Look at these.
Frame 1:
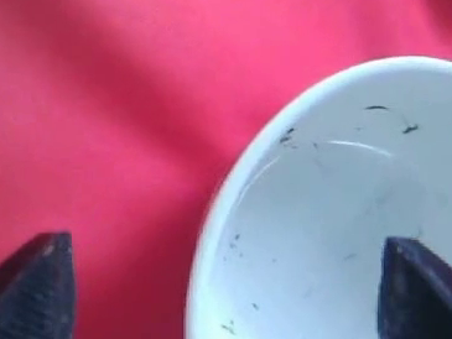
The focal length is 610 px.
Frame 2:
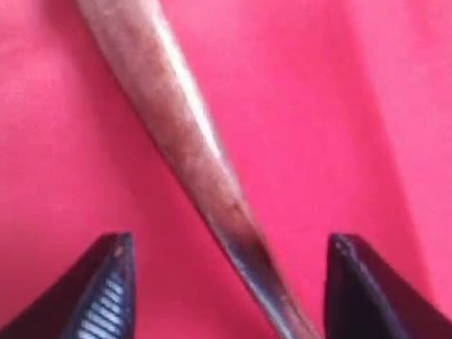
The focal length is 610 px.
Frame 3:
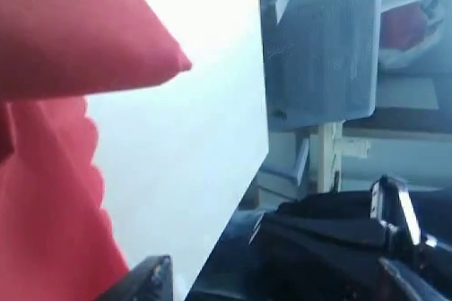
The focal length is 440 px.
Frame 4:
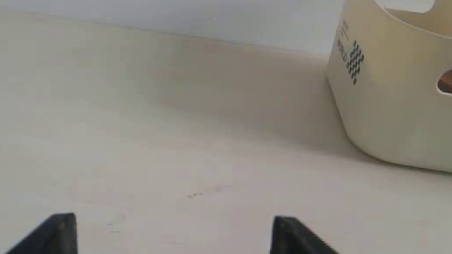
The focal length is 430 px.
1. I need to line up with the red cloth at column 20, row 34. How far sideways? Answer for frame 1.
It comes to 2.4 in to the left.
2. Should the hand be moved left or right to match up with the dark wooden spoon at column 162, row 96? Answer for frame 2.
Left, as far as I can tell.
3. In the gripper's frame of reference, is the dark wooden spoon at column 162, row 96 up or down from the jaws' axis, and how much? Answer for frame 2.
1.3 in up in the wrist view.
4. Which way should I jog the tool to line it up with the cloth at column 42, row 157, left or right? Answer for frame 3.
Looks like left.
